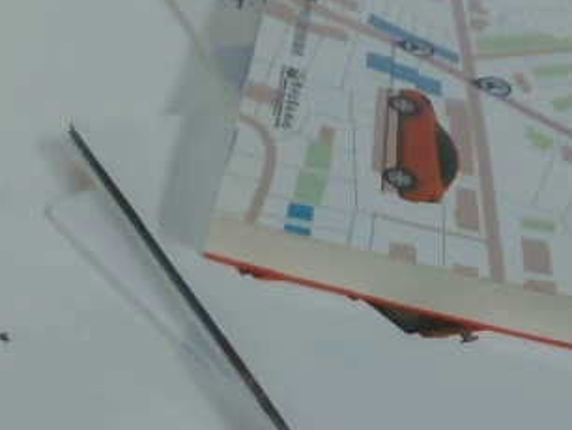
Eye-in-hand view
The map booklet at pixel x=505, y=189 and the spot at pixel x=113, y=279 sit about 0.130 m from each other.
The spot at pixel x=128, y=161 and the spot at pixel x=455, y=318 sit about 0.115 m from each other.
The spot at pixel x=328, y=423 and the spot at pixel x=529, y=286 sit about 0.079 m from each other.
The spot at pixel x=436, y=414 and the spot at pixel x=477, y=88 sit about 0.152 m from each other.
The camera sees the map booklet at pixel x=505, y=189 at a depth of 0.371 m.
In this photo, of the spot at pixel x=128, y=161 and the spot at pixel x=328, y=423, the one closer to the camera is the spot at pixel x=328, y=423.
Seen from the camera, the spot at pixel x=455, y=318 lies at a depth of 0.335 m.
